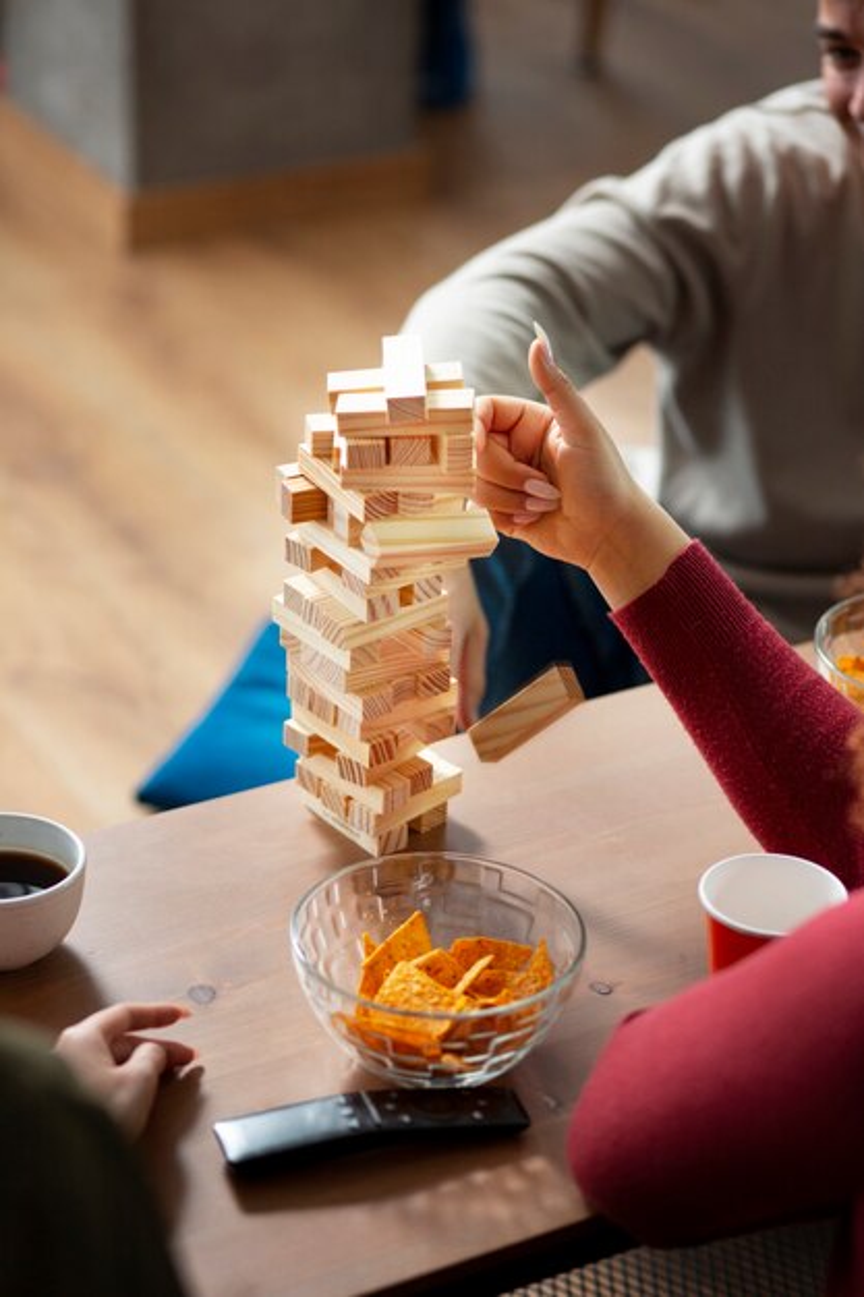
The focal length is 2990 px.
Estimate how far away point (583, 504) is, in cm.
169.2
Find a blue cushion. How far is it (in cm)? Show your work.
Position in the image: (231, 734)
Endpoints: (168, 809), (284, 655)
Apparent size = √((284 − 168)² + (809 − 655)²) = 193 px
Actual size ≈ 14.2 cm
Distance = focal length × actual size ÷ apparent size = 2990 × 14.2 ÷ 193 = 220.0 cm
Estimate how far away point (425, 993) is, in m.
1.475
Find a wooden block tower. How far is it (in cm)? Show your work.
Position in the image: (378, 593)
Endpoints: (361, 846), (394, 336)
Apparent size = √((394 − 361)² + (846 − 336)²) = 511 px
Actual size ≈ 27.1 cm
Distance = focal length × actual size ÷ apparent size = 2990 × 27.1 ÷ 511 = 158.6 cm
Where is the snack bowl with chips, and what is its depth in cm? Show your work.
Position in the image: (436, 964)
Endpoints: (293, 954), (579, 972)
Apparent size = √((579 − 293)² + (972 − 954)²) = 287 px
Actual size ≈ 14.6 cm
Distance = focal length × actual size ÷ apparent size = 2990 × 14.6 ÷ 287 = 152.1 cm
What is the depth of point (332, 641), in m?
1.593
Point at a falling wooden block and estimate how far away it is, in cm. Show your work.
Position in the image: (527, 713)
Endpoints: (475, 751), (574, 676)
Apparent size = √((574 − 475)² + (751 − 676)²) = 124 px
Actual size ≈ 6.8 cm
Distance = focal length × actual size ÷ apparent size = 2990 × 6.8 ÷ 124 = 164.0 cm
